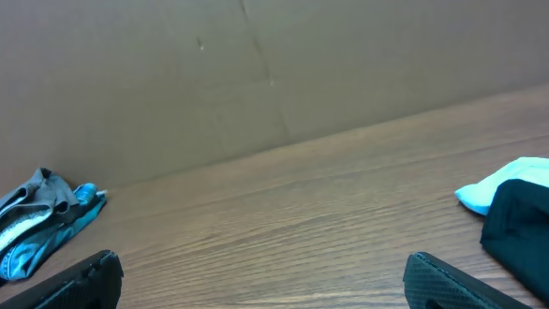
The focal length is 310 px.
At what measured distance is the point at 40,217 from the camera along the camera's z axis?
1.704 ft

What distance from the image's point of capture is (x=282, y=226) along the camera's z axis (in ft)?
1.374

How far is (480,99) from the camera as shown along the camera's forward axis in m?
0.578

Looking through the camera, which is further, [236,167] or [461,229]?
[236,167]

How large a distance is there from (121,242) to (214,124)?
29.3cm

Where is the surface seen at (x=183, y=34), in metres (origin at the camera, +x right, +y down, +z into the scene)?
(-0.173, -0.228, 0.568)

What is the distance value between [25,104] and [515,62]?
39.28 inches

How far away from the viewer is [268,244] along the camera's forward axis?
1.292ft

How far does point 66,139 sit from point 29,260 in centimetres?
29.8

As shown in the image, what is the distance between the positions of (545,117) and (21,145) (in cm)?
105.1

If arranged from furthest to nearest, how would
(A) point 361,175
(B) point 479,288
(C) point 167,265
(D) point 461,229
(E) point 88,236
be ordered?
(E) point 88,236 > (A) point 361,175 > (C) point 167,265 > (D) point 461,229 > (B) point 479,288

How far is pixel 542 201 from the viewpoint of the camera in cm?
26.9

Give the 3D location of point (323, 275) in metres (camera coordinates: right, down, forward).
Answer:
(0.052, 0.129, 0.324)

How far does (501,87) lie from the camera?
0.580m

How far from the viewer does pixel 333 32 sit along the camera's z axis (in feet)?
1.816

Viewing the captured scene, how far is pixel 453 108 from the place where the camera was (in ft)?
1.901

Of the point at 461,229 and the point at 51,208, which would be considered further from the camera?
the point at 51,208

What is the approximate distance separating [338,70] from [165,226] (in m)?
0.426

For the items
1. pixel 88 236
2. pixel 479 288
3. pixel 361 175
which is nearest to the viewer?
pixel 479 288

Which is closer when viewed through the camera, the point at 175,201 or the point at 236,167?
the point at 175,201

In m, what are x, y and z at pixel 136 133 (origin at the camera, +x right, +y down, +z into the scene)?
(-0.314, -0.048, 0.675)

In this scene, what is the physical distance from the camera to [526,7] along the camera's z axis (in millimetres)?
518

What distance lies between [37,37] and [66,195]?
0.321m
